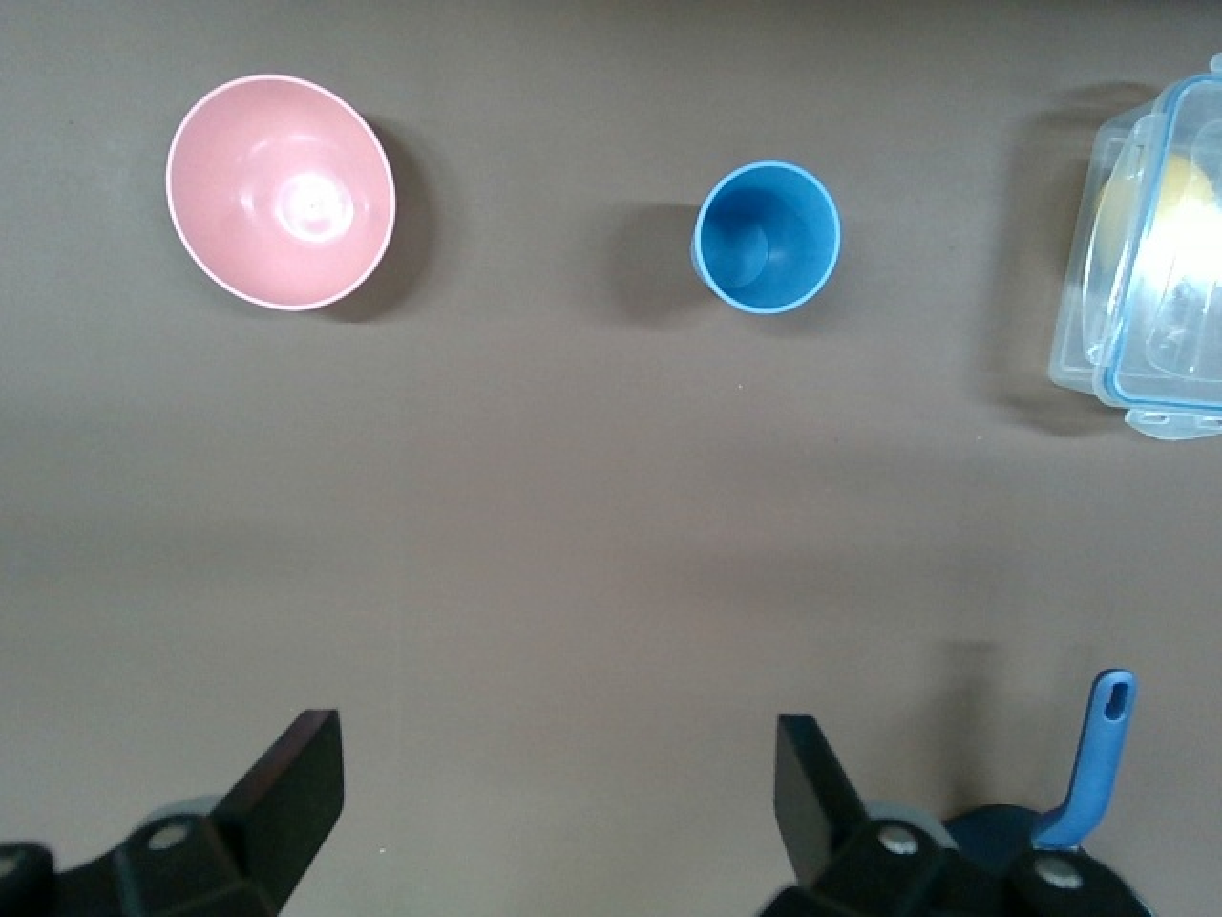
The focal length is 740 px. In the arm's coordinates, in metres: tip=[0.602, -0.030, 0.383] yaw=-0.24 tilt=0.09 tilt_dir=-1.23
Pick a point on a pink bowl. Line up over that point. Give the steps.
Pink bowl: at (277, 172)
Where the gripper would land: (570, 445)
Offset right in the picture ≈ -0.187 m
Offset up in the picture ≈ 0.187 m
Picture right, in the arm's axes = (cos(yaw), sin(yaw)) = (cos(-0.24), sin(-0.24)) = (0.971, -0.238)
Picture up, in the arm's axes = (-sin(yaw), cos(yaw)) = (0.238, 0.971)
Move = offset right × picture right + offset up × picture up = -0.187 × (0.971, -0.238) + 0.187 × (0.238, 0.971) = (-0.137, 0.226) m
Goal = tip + move = (0.602, -0.030) + (-0.137, 0.226) = (0.465, 0.196) m
Length of the move = √((-0.137)² + 0.226²) = 0.264 m
Already lined up (within 0.02 m)? 0.264 ≥ 0.02, so no
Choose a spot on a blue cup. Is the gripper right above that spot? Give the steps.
Blue cup: at (766, 239)
Where the gripper would land: (570, 445)
Offset right in the picture ≈ 0.139 m
Offset up in the picture ≈ 0.144 m
Picture right, in the arm's axes = (cos(yaw), sin(yaw)) = (cos(-0.24), sin(-0.24)) = (0.971, -0.238)
Picture up, in the arm's axes = (-sin(yaw), cos(yaw)) = (0.238, 0.971)
Move = offset right × picture right + offset up × picture up = 0.139 × (0.971, -0.238) + 0.144 × (0.238, 0.971) = (0.169, 0.107) m
Goal = tip + move = (0.602, -0.030) + (0.169, 0.107) = (0.771, 0.077) m
Length of the move = √(0.169² + 0.107²) = 0.200 m
Lined up (within 0.02 m)? 0.200 ≥ 0.02, so no
